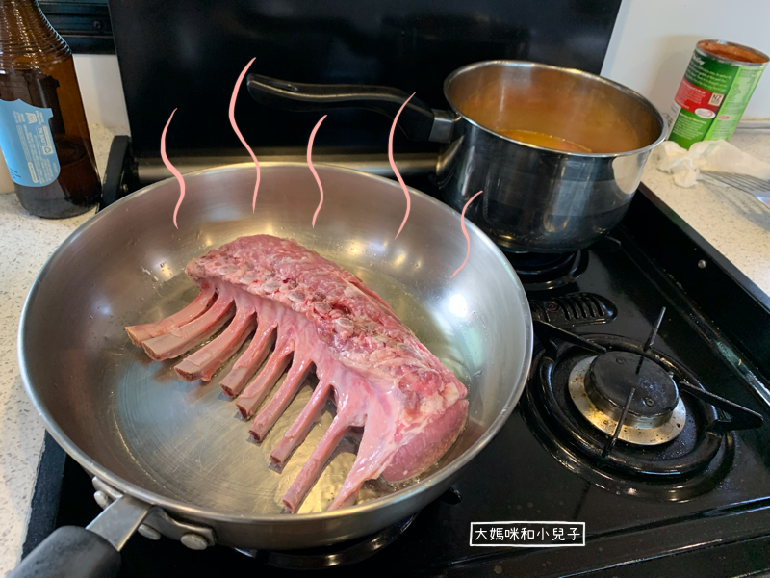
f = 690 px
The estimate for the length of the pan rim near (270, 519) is 25.2 cm.
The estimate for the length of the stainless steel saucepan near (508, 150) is 31.0 cm.
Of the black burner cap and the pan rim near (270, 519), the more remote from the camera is the black burner cap.
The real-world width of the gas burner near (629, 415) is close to 14.1 cm.
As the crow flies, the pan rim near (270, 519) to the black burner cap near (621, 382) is 25.1 cm.
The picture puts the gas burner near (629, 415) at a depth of 44.3 cm.
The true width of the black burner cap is 6.1 cm.
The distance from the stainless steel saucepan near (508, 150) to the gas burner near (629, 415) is 19.9 cm.
